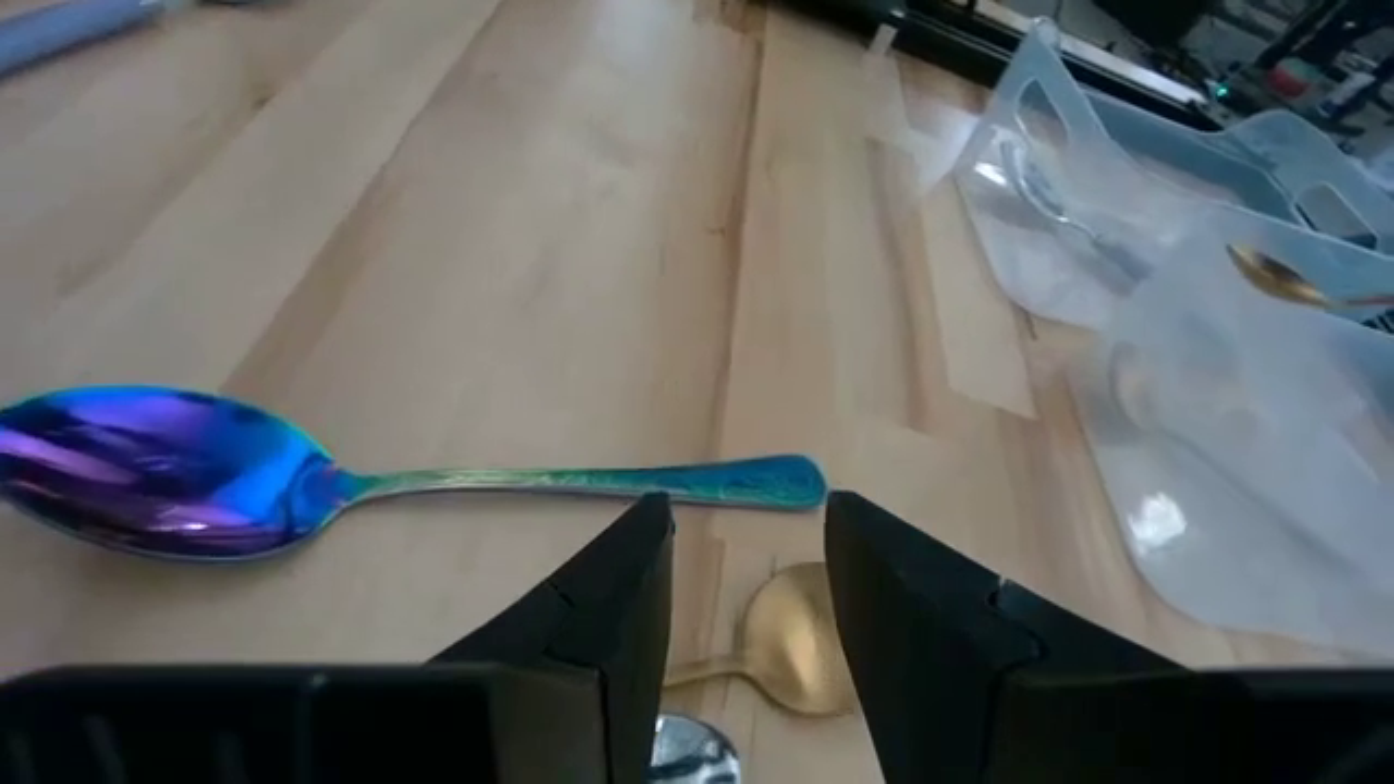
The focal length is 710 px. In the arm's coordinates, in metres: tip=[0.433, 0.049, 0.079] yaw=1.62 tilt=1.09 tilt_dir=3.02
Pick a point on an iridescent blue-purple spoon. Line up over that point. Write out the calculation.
Iridescent blue-purple spoon: at (151, 471)
Going straight down, the gripper lands at: (617, 695)
Gap right in the image ≈ -0.110 m
Gap up in the image ≈ 0.025 m
Image right, in the arm's axes = (cos(yaw), sin(yaw)) = (cos(1.62), sin(1.62)) = (-0.049, 0.999)
Image up, in the arm's axes = (-sin(yaw), cos(yaw)) = (-0.999, -0.049)
Move = gap right × image right + gap up × image up = -0.110 × (-0.049, 0.999) + 0.025 × (-0.999, -0.049) = (-0.020, -0.111) m
New position = tip + move = (0.433, 0.049) + (-0.020, -0.111) = (0.413, -0.062) m
Length of the move = √((-0.020)² + (-0.111)²) = 0.113 m
Lined up already (within 0.02 m)? 0.113 ≥ 0.02, so no
